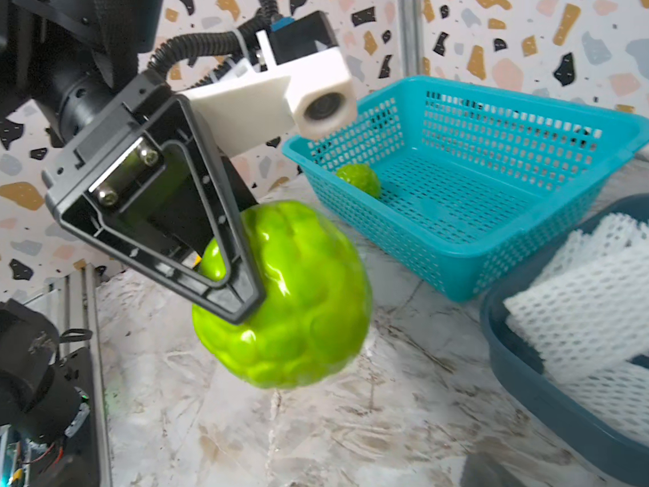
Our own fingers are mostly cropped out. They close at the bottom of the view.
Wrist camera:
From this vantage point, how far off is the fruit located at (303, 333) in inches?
I'd estimate 5.6 inches.
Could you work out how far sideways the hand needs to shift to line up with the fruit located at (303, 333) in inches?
Estimate: 0.4 inches to the right.
